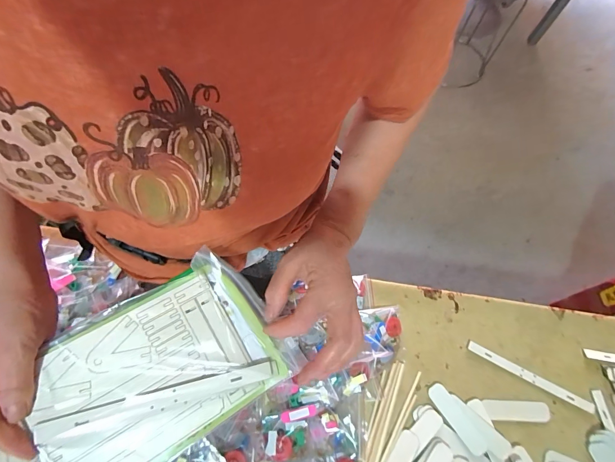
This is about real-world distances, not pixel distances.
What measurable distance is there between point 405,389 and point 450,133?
4.672ft

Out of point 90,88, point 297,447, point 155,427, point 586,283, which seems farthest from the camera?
point 586,283

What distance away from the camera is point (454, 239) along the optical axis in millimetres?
1398

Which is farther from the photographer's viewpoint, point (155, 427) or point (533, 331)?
point (533, 331)

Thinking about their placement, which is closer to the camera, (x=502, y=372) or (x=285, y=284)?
(x=285, y=284)

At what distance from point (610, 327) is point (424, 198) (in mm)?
989

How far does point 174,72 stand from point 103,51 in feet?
0.10

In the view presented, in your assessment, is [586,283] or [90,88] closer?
[90,88]

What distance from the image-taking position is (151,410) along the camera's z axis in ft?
0.93

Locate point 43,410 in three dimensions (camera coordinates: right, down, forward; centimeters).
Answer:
(-22.3, 15.1, 26.6)

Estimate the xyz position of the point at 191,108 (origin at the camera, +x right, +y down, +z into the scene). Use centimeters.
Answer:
(-6.5, -6.9, 17.9)

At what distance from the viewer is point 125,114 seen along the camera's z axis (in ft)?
0.57

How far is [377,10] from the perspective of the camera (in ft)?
0.58

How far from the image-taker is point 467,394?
485mm

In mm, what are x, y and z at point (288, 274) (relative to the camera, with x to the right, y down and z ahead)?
(-18, 42, 303)

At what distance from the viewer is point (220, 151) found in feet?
0.67

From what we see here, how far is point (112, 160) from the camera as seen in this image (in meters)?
0.20

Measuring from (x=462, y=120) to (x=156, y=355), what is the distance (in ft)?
5.73

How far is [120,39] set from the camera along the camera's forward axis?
144 mm

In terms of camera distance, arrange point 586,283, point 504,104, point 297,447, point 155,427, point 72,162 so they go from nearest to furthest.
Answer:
point 72,162 → point 155,427 → point 297,447 → point 586,283 → point 504,104

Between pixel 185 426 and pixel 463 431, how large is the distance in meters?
0.39

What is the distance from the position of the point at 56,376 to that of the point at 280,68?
31.1 centimetres

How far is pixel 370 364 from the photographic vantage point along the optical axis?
49.0 centimetres
